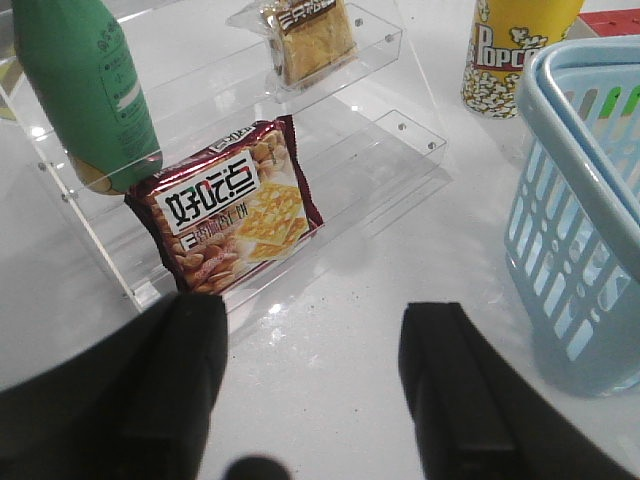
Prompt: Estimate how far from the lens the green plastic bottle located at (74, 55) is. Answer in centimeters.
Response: 29.4

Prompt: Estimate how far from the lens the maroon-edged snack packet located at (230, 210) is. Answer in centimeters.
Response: 38.3

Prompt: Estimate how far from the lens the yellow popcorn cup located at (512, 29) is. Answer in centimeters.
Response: 50.3

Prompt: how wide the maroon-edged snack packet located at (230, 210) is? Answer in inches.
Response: 5.3

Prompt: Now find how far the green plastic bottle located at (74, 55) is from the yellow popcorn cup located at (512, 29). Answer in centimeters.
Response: 41.2

